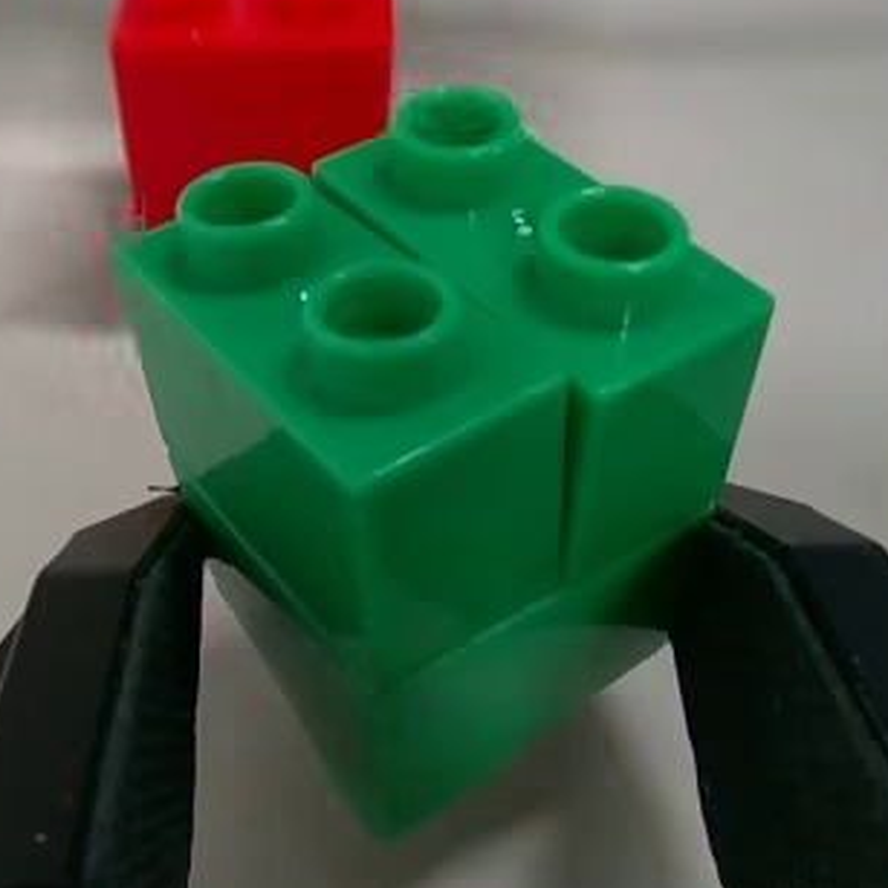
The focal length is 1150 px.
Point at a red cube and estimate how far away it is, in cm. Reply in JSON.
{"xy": [253, 13], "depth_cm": 13.2}
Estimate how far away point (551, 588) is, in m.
0.08
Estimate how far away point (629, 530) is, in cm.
8.3
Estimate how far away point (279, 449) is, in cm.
7.5
